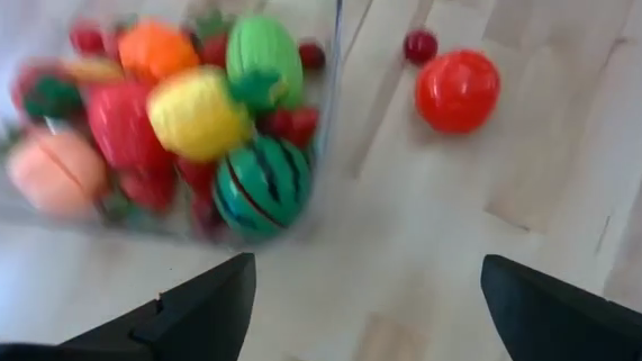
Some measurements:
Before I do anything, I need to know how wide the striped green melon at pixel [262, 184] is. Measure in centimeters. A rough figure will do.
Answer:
Something like 6 centimeters.
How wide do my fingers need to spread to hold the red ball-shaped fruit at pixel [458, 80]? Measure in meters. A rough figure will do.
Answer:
0.05 meters or so.
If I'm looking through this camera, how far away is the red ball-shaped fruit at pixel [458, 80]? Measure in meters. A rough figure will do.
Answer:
0.22 meters or so.
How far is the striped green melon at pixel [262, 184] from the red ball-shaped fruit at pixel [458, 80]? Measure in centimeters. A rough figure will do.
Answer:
Around 13 centimeters, point to point.
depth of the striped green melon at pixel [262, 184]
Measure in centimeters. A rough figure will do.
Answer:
It's 20 centimeters away.
